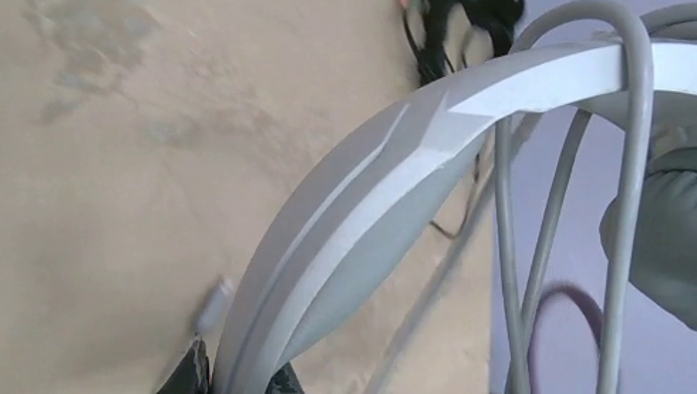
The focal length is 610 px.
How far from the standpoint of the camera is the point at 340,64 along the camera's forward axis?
59.4cm

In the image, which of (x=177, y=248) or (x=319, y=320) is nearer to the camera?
(x=319, y=320)

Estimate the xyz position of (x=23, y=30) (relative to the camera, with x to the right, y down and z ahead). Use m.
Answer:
(-0.205, -0.105, 0.373)

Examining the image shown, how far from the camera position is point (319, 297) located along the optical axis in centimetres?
10.9

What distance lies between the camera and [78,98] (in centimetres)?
40.1

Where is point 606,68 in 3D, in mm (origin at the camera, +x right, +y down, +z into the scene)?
(46, -23, 117)

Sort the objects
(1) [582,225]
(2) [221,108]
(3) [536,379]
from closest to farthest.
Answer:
(2) [221,108], (1) [582,225], (3) [536,379]

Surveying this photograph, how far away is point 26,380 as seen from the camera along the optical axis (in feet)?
1.231

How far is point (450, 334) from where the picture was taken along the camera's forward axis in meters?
0.761

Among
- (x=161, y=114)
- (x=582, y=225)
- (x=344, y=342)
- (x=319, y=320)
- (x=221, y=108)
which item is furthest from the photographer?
(x=582, y=225)

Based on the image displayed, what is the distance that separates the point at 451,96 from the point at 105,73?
0.362 m

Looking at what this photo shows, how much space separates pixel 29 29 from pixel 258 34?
0.191m

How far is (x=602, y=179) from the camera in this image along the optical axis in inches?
30.02

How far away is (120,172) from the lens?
16.73 inches

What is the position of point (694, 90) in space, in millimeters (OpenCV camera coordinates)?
(63, -19, 122)

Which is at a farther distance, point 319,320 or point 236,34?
point 236,34

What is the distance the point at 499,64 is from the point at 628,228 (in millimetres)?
41

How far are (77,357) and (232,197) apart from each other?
177 mm

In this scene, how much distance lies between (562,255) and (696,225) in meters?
0.696

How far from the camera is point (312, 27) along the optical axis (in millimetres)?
564

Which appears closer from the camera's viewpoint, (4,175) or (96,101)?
(4,175)

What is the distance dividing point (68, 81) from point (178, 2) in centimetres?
11.0

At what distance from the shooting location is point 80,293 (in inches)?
15.89
